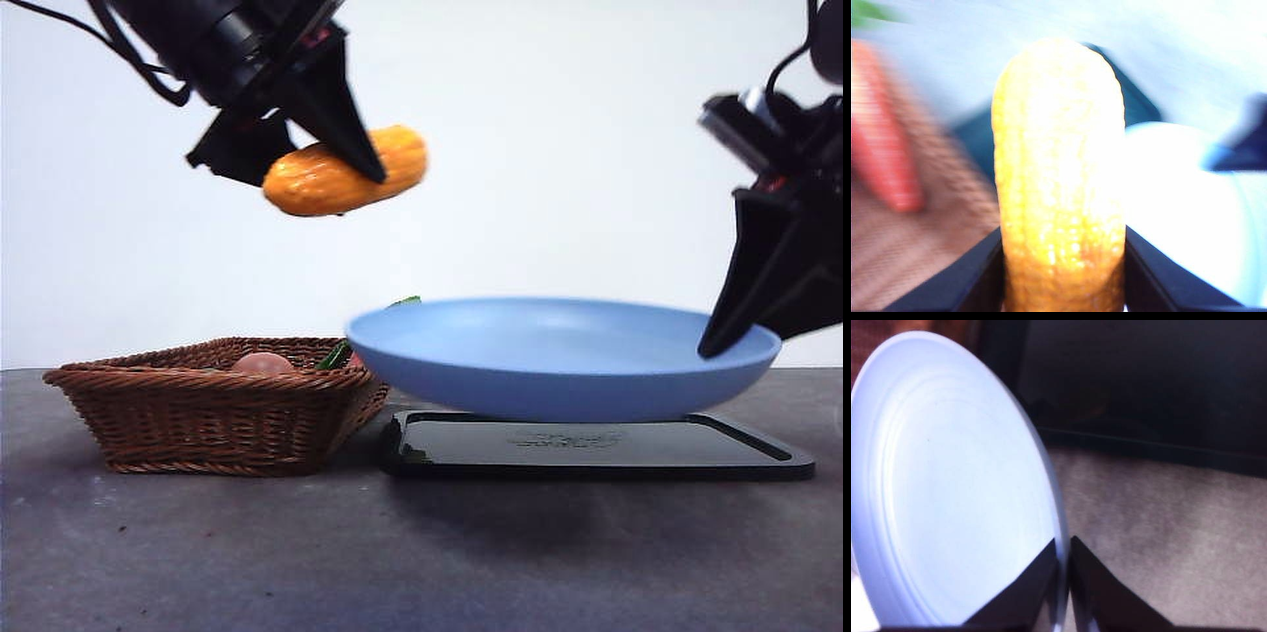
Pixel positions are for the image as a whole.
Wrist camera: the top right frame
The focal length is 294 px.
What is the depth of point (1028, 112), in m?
0.084
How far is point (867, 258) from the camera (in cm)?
23.5
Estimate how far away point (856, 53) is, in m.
0.227
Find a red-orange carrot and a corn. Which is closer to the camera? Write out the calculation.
Red-orange carrot: pixel (884, 143), depth ~ 23.9 cm
Corn: pixel (1059, 176), depth ~ 8.1 cm
Comparison: 8.1 < 23.9
Answer: corn
